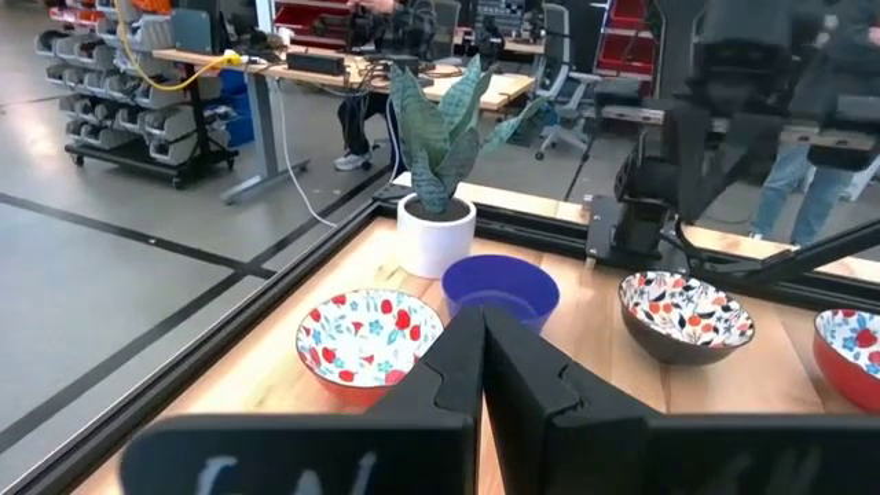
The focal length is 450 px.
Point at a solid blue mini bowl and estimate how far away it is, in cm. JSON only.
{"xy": [497, 281], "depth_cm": 50.5}
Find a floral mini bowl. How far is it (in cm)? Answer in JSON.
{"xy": [847, 327], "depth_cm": 43.9}
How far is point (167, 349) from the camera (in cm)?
158.9
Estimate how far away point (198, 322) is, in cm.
172.8
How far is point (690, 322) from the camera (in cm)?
46.6
